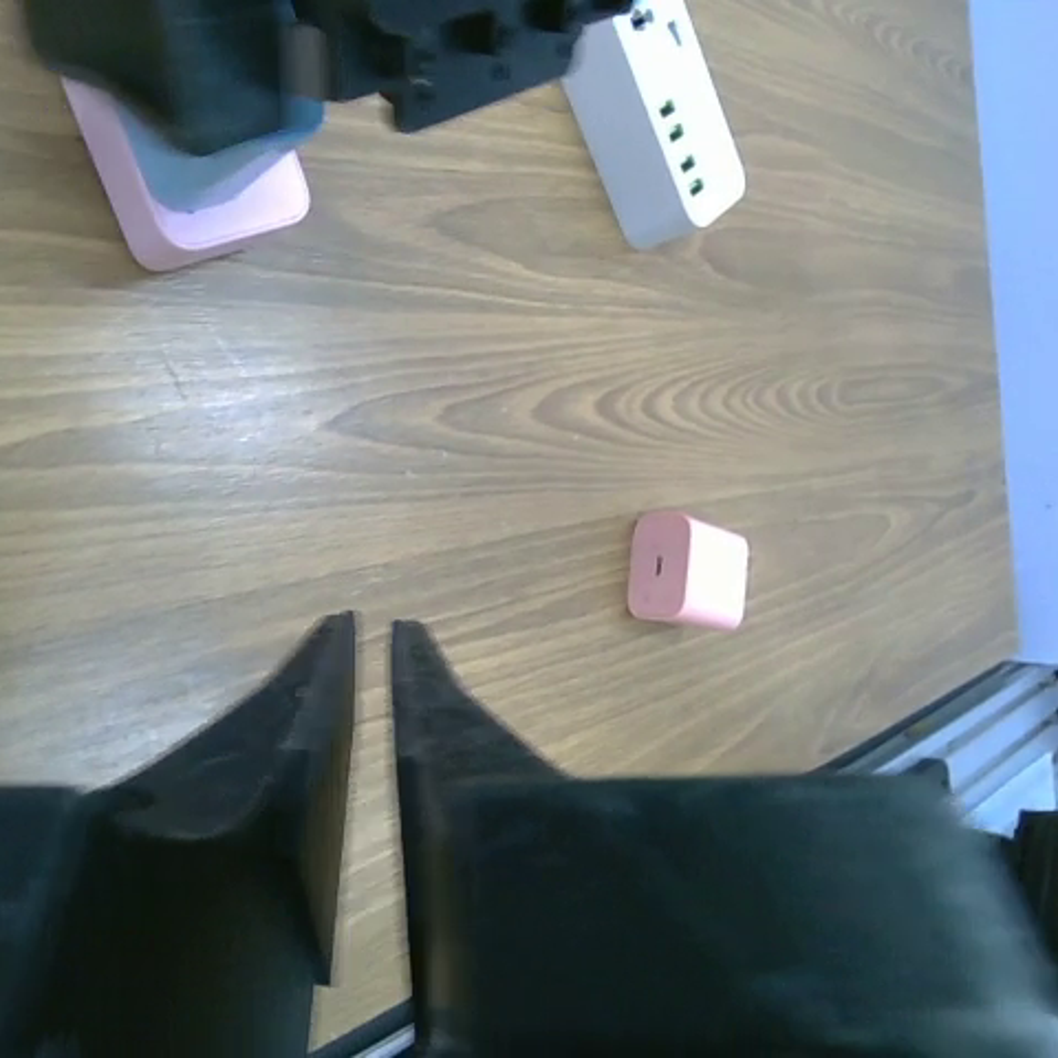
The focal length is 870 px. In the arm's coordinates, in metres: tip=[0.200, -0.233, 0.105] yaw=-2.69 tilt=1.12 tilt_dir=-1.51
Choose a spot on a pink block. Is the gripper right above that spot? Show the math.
Pink block: at (688, 569)
Spot straight below the gripper: (155, 631)
Gap right in the image ≈ 0.197 m
Gap up in the image ≈ 0.020 m
Image right, in the arm's axes = (cos(yaw), sin(yaw)) = (cos(-2.69), sin(-2.69)) = (-0.900, -0.436)
Image up, in the arm's axes = (-sin(yaw), cos(yaw)) = (0.436, -0.900)
Move = gap right × image right + gap up × image up = 0.197 × (-0.900, -0.436) + 0.020 × (0.436, -0.900) = (-0.169, -0.104) m
Goal = tip + move = (0.200, -0.233) + (-0.169, -0.104) = (0.031, -0.337) m
Distance to move = √((-0.169)² + (-0.104)²) = 0.198 m
Lined up (within 0.02 m)? 0.198 ≥ 0.02, so no
